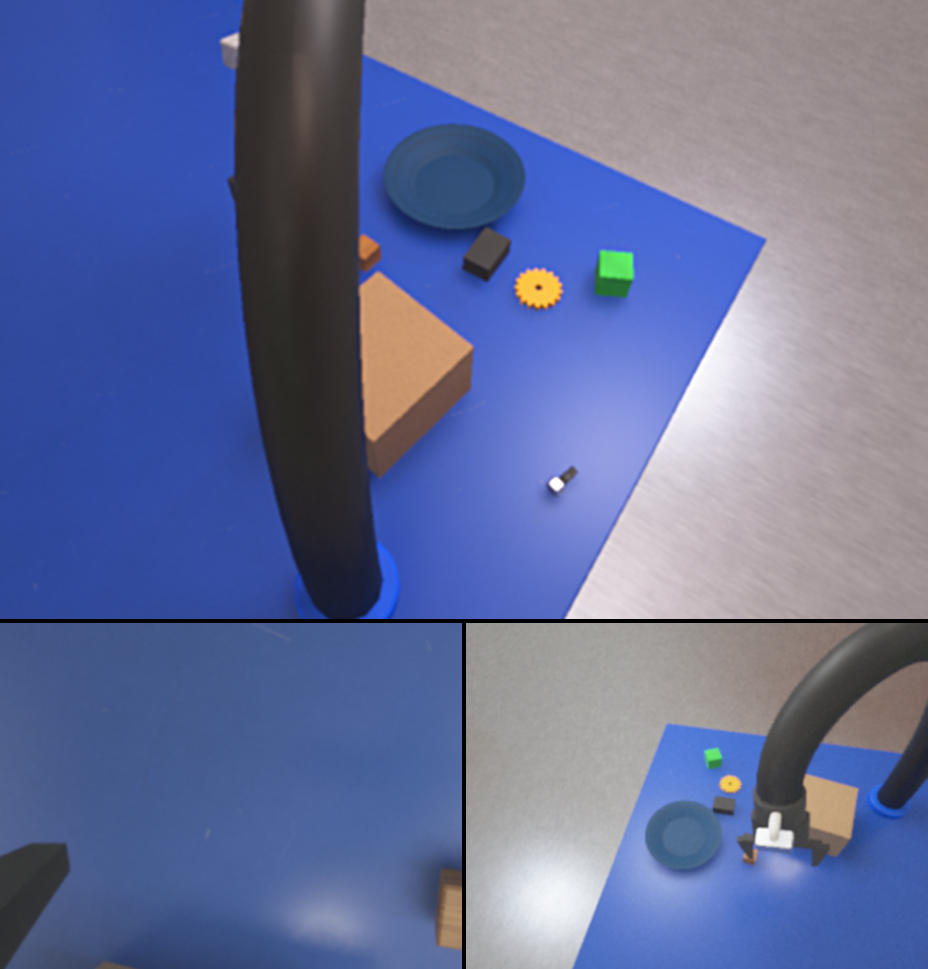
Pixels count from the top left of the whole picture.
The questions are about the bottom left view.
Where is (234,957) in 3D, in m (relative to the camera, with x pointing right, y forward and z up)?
(0.002, 0.279, -0.080)

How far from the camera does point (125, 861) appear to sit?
0.291 meters

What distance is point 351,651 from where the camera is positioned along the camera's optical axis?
0.239 m

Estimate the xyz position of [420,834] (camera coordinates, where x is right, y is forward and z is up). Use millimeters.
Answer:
(84, 241, -17)

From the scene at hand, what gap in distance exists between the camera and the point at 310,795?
0.254m

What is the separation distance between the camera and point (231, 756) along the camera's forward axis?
264 mm

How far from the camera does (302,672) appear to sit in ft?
0.811

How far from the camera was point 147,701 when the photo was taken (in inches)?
10.76

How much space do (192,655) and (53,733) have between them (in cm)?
8.5

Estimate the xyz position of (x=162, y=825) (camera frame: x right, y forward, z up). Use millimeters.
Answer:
(-34, 281, -14)

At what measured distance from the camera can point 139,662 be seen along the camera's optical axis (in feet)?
0.892

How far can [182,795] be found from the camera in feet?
0.902

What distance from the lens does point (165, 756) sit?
0.275m
